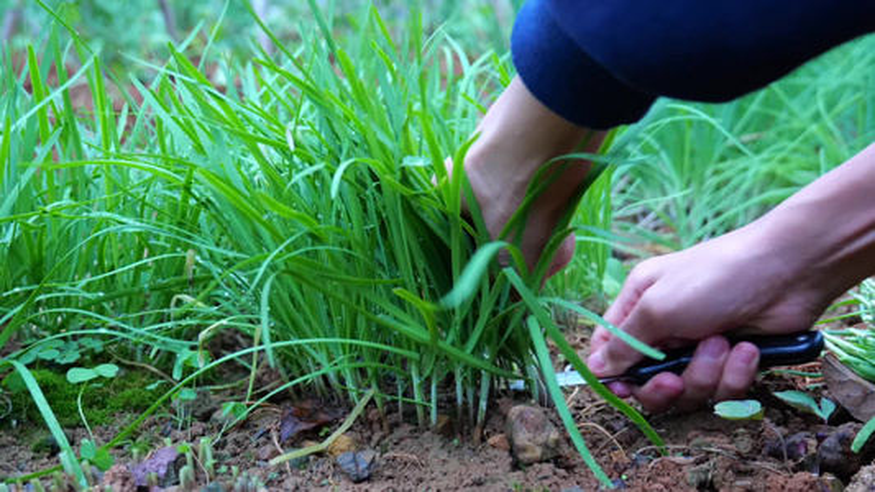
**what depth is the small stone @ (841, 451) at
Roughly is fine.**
About 70cm.

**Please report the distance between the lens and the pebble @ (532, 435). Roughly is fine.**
About 69cm.

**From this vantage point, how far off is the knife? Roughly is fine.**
About 76cm.

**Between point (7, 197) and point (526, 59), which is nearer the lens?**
Point (526, 59).

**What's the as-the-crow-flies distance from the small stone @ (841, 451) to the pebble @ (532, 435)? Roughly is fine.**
About 16cm.

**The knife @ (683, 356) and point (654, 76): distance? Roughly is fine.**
About 25cm.

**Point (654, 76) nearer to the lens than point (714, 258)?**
Yes.

